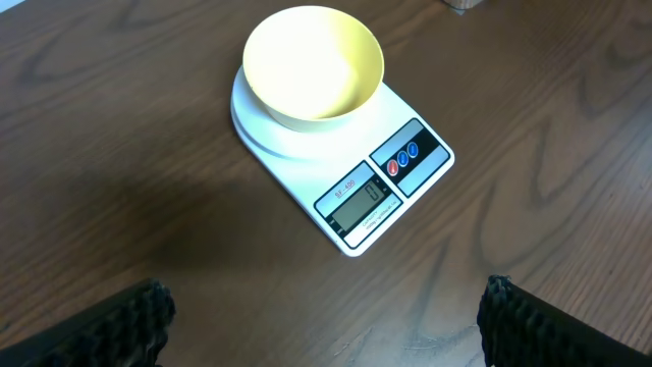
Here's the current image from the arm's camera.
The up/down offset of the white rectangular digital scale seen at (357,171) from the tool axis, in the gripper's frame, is 5.6 centimeters down.
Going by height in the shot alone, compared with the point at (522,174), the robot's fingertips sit lower.
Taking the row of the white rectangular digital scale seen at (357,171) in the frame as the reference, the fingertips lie below it.
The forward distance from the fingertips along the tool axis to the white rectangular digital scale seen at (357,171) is 21.6 centimeters.
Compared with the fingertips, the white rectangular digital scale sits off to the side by 2.6 centimeters to the right.
